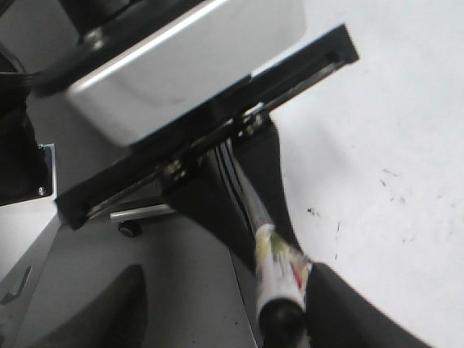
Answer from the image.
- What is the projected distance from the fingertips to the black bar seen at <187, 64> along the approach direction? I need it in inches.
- Around 0.5 in to go.
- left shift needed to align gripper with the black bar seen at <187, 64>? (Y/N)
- Y.
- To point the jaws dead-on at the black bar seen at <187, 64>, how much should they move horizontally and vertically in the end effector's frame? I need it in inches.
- Go 0.5 in left and 2.5 in up.
